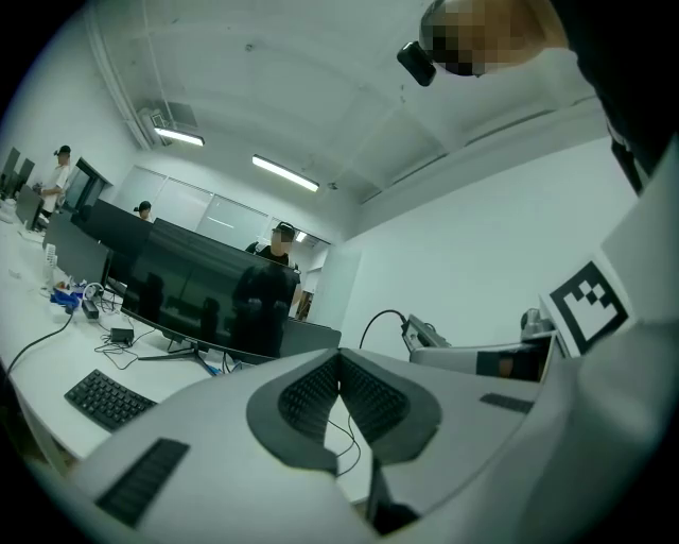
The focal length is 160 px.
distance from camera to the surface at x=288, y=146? approximately 2.36 m
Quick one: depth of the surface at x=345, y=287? approximately 2.66 m
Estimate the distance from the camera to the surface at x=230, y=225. approximately 2.43 m
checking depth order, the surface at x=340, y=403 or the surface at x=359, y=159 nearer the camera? the surface at x=340, y=403
